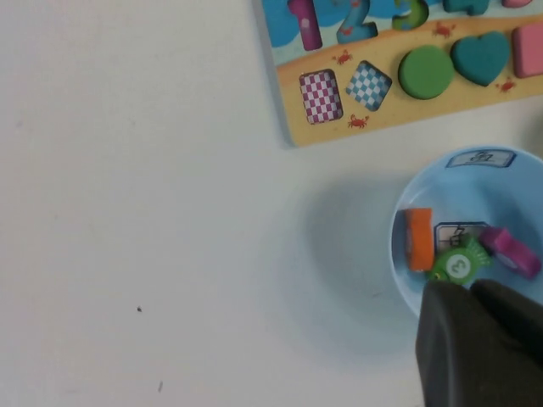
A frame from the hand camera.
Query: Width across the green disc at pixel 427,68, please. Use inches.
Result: 1.5
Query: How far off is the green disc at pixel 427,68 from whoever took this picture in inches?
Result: 13.7
